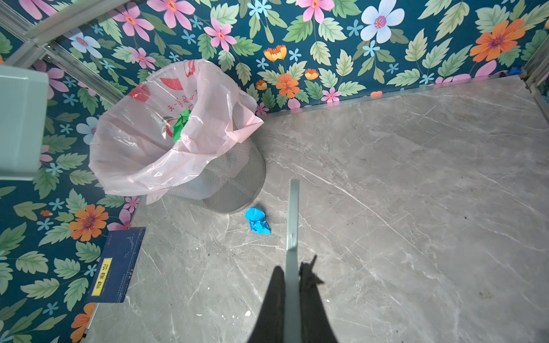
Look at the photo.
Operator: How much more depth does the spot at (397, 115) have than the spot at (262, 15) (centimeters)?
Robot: 7.1 cm
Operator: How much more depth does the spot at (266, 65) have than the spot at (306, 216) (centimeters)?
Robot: 7.0 cm
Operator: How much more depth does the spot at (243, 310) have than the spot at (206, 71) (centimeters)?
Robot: 8.4 cm
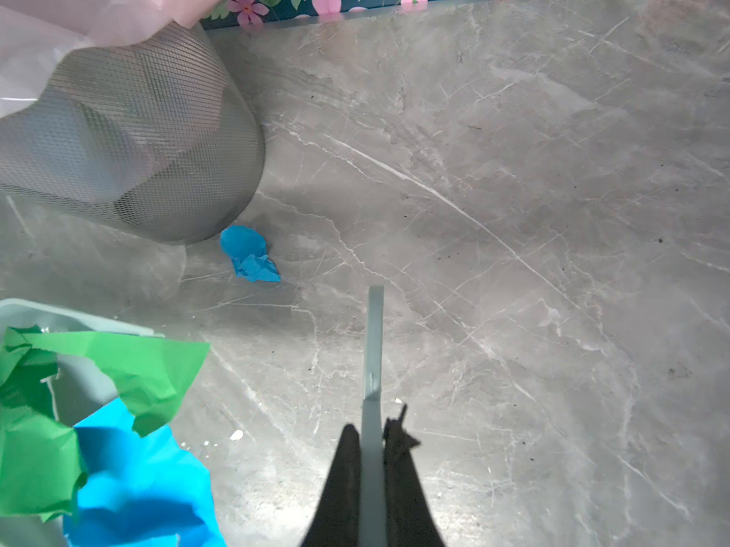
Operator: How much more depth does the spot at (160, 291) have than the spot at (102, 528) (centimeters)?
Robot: 21.6 cm
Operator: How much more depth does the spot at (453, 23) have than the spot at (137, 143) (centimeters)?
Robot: 14.1 cm
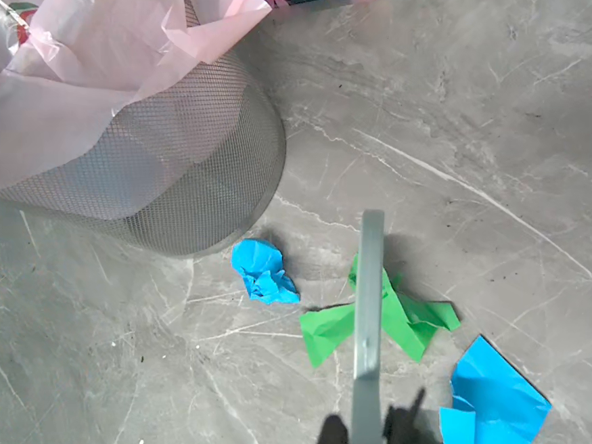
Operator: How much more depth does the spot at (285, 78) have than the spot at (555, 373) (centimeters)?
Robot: 21.4 cm
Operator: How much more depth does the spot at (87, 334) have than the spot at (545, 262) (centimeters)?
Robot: 18.9 cm
